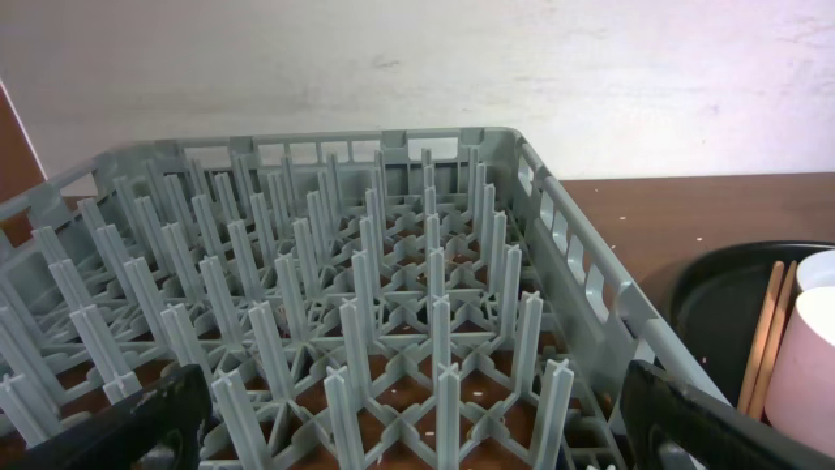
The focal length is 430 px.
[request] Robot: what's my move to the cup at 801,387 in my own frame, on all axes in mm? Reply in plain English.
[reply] 215 millimetres to the right, 107 millimetres down and 104 millimetres forward in the hand's frame.
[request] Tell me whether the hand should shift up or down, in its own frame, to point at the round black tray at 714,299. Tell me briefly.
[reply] It's down in the gripper's frame.
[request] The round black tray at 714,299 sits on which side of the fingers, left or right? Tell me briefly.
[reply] That's right.
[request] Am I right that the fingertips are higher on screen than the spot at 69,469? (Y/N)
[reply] Y.
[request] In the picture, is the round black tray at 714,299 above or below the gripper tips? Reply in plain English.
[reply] The round black tray at 714,299 appears above the gripper tips in the picture.
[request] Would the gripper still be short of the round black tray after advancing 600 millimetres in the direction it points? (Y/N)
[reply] N.
